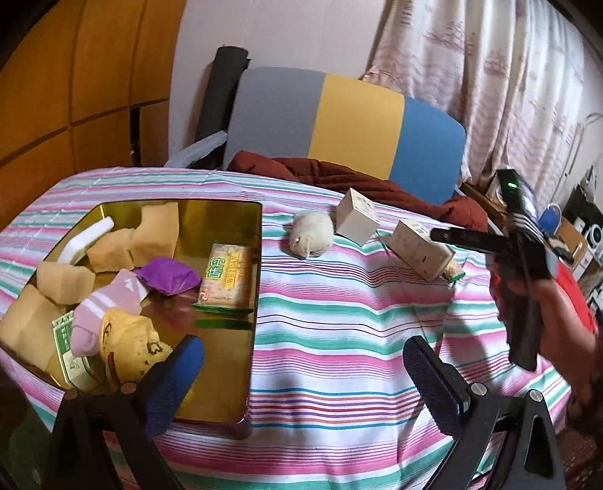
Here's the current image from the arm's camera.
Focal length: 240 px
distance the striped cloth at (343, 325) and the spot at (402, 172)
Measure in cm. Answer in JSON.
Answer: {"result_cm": 96.0}
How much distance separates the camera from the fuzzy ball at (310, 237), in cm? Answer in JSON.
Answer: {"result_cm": 29.3}
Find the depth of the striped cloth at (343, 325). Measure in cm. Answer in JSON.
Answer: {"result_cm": 22.8}
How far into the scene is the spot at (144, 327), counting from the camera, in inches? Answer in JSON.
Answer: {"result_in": 5.6}
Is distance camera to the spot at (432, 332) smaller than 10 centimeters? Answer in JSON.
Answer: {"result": false}
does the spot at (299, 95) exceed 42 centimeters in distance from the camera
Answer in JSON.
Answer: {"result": true}
